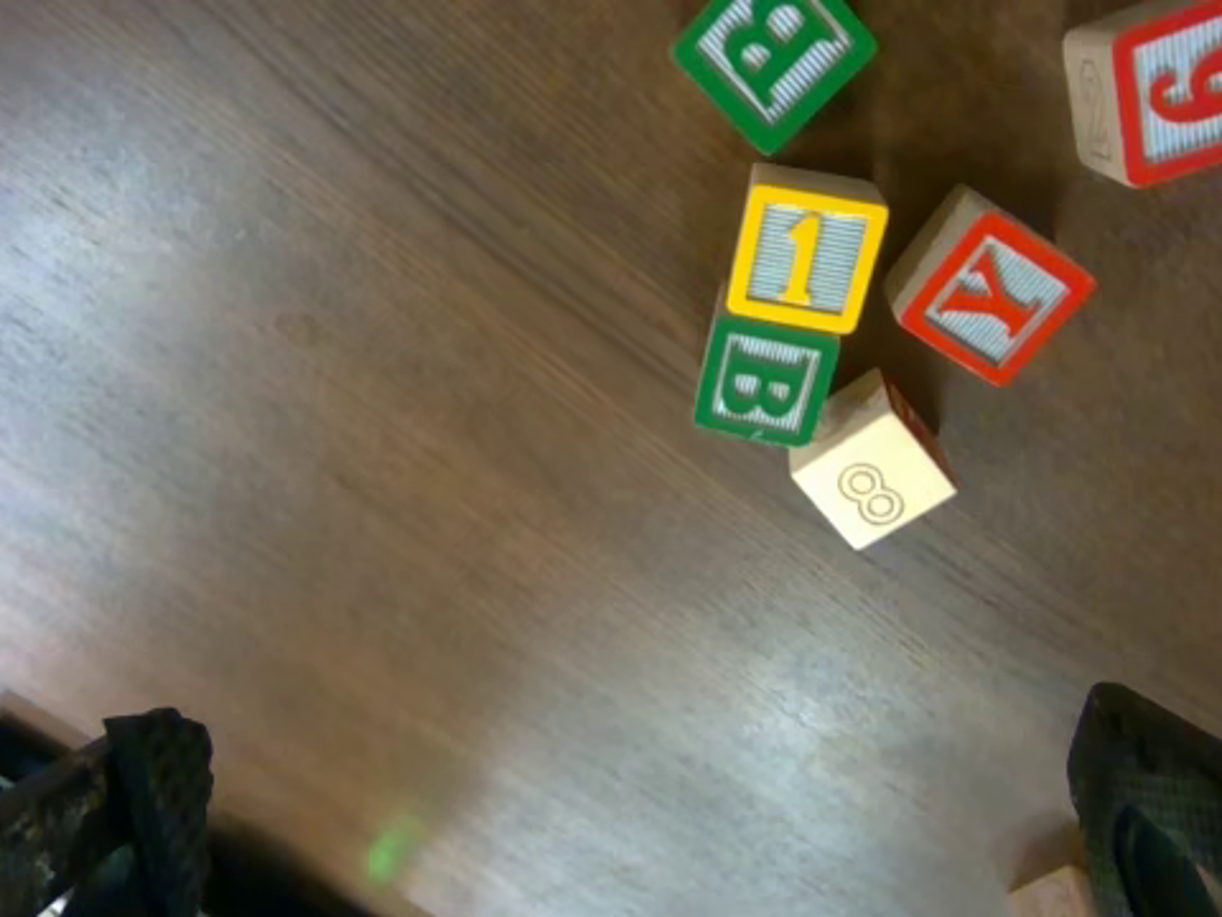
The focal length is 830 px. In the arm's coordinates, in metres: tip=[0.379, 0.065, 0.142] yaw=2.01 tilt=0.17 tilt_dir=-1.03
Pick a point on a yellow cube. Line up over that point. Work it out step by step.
Yellow cube: at (813, 215)
Going straight down, the gripper lands at: (694, 373)
Gap right in the picture: about 0.024 m
Gap up in the picture: about 0.040 m
Picture right, in the arm's axes = (cos(yaw), sin(yaw)) = (cos(2.01), sin(2.01)) = (-0.425, 0.905)
Picture up, in the arm's axes = (-sin(yaw), cos(yaw)) = (-0.905, -0.425)
Move = gap right * picture right + gap up * picture up = 0.024 * (-0.425, 0.905) + 0.040 * (-0.905, -0.425) = (-0.046, 0.005) m
Goal = tip + move = (0.379, 0.065) + (-0.046, 0.005) = (0.333, 0.070) m
Distance to move = sqrt((-0.046)^2 + 0.005^2) = 0.046 m
Lined up before moving (within 0.02 m)? 0.046 >= 0.02, so no
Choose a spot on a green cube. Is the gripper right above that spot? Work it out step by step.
Green cube: at (770, 360)
Going straight down, the gripper lands at: (694, 373)
Gap right in the picture: about 0.018 m
Gap up in the picture: about 0.005 m
Picture right, in the arm's axes = (cos(yaw), sin(yaw)) = (cos(2.01), sin(2.01)) = (-0.425, 0.905)
Picture up, in the arm's axes = (-sin(yaw), cos(yaw)) = (-0.905, -0.425)
Move = gap right * picture right + gap up * picture up = 0.018 * (-0.425, 0.905) + 0.005 * (-0.905, -0.425) = (-0.012, 0.014) m
Goal = tip + move = (0.379, 0.065) + (-0.012, 0.014) = (0.367, 0.079) m
Distance to move = sqrt((-0.012)^2 + 0.014^2) = 0.018 m
Lined up (within 0.02 m)? 0.018 < 0.02, so yes
